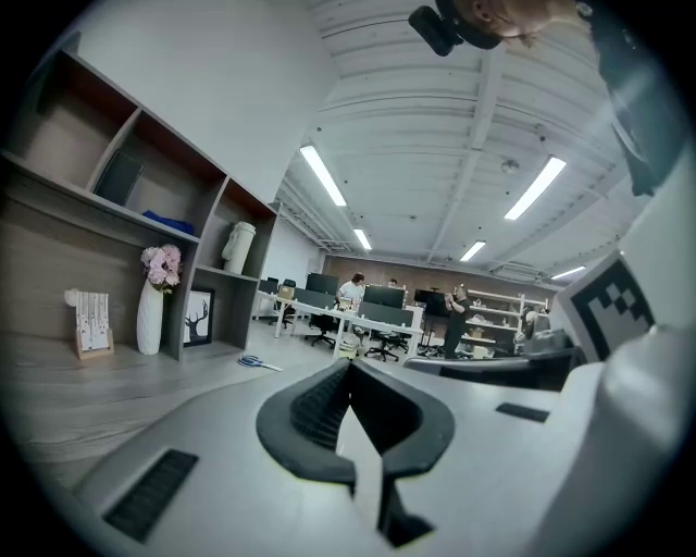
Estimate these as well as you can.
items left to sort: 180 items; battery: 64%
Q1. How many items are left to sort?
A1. There are 180 items left to sort.

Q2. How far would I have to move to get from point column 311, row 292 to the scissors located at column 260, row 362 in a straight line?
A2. 230 centimeters

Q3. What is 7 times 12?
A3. 7 times 12 is 84.

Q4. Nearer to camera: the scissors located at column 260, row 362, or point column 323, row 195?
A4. the scissors located at column 260, row 362

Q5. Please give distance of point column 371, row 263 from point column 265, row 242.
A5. 471 centimeters

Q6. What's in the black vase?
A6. The vase is actually white, and it holds pink flowers.

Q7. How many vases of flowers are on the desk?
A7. Just one

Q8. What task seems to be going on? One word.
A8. Tidying

